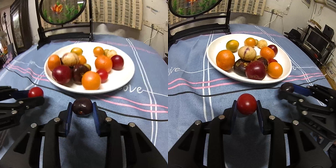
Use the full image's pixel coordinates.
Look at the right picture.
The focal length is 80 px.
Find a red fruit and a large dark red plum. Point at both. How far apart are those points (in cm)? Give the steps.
Red fruit: at (246, 106), depth ~ 10.2 cm
Large dark red plum: at (255, 69), depth ~ 13.5 cm
Difference in the image plane ~ 5.5 cm
Depth difference = 13.5 - 10.2 = 3.3 cm
Straight-line distance = sqrt(difference in the image plane**2 + depth difference**2) = sqrt(5.5**2 + 3.3**2) = 6.4 cm
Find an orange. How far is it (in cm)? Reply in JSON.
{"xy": [225, 59], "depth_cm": 14.7}
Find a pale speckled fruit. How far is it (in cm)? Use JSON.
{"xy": [247, 53], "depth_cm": 15.3}
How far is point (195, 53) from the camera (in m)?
0.213
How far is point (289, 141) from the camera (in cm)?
5.3
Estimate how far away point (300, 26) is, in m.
0.965
